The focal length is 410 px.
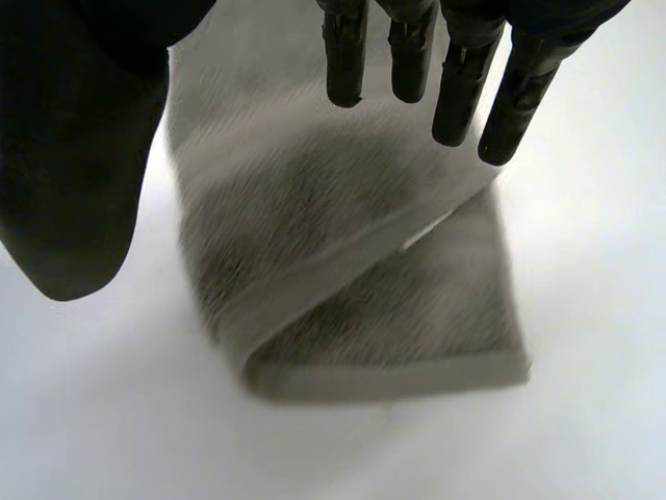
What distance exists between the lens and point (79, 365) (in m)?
0.238

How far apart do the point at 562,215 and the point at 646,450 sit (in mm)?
165

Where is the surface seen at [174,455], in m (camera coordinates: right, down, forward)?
(-0.089, 0.120, 0.233)

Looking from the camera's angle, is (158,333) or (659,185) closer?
(158,333)

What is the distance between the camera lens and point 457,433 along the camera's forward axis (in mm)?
251

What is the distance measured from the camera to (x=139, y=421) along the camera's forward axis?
0.770ft

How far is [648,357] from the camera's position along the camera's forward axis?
28.1 centimetres

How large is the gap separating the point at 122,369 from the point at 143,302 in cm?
4.0

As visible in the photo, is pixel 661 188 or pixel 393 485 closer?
pixel 393 485

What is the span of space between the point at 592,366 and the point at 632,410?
4.0 cm

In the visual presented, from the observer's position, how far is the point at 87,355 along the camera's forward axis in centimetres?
24.0

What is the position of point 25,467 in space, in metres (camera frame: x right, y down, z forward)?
(-0.166, 0.121, 0.223)

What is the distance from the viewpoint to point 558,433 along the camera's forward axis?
26.0cm

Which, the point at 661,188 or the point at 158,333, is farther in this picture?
the point at 661,188

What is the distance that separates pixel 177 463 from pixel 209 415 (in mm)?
31

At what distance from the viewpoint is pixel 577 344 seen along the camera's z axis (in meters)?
0.269

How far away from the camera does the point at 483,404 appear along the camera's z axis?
0.257m

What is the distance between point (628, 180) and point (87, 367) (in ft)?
1.379

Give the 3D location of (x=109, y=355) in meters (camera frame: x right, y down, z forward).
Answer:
(-0.130, 0.065, 0.241)

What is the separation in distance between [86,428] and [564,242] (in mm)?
333

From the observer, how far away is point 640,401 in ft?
0.892
